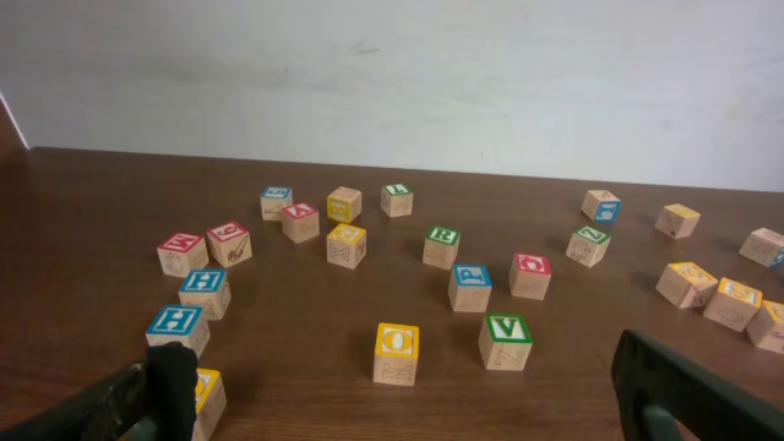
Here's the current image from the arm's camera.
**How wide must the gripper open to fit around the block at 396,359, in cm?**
3.1

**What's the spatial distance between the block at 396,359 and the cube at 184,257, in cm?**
22.5

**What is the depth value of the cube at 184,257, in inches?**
14.5

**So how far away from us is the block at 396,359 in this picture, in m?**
0.279

